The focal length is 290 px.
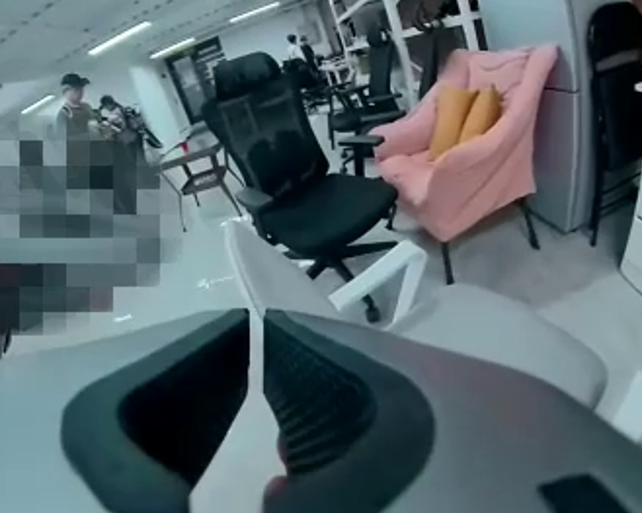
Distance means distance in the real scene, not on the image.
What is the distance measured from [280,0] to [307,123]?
406.3 centimetres

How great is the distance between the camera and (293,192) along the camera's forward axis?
55.55 inches

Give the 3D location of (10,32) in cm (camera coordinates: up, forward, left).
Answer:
(242.7, 158.2, 367.4)

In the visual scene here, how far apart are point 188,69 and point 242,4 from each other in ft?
4.567

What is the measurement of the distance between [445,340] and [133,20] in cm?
513.0

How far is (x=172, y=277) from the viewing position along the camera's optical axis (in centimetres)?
184.4

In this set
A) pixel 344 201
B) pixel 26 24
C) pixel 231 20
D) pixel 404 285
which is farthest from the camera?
pixel 231 20

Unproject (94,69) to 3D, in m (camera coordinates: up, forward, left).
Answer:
(2.647, 2.953, 3.367)

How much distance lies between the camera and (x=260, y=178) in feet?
4.222

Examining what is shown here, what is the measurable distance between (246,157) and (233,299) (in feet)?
2.541

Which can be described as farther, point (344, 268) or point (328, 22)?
point (328, 22)

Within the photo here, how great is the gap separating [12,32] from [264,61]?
12.354 ft

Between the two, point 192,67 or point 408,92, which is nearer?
point 408,92

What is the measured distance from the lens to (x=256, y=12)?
349.1cm

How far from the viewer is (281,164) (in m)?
1.322

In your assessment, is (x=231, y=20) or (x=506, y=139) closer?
(x=506, y=139)

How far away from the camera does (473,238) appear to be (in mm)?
1482

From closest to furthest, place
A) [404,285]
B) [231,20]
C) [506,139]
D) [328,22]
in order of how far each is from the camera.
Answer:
[404,285] → [506,139] → [231,20] → [328,22]

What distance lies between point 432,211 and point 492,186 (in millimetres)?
256

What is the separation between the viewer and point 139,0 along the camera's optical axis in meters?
2.590

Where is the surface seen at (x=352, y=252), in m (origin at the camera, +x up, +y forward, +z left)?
(0.017, 1.471, -0.151)

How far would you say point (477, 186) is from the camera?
1057mm

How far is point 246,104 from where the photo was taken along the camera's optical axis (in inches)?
45.56
